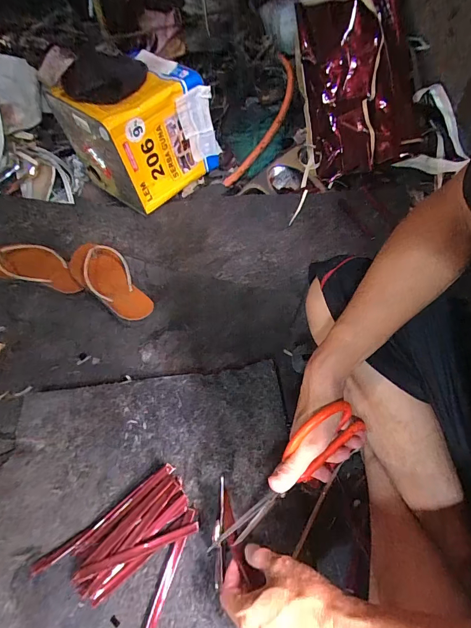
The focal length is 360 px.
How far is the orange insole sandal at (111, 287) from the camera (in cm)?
72.6
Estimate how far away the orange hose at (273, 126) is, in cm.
91.4
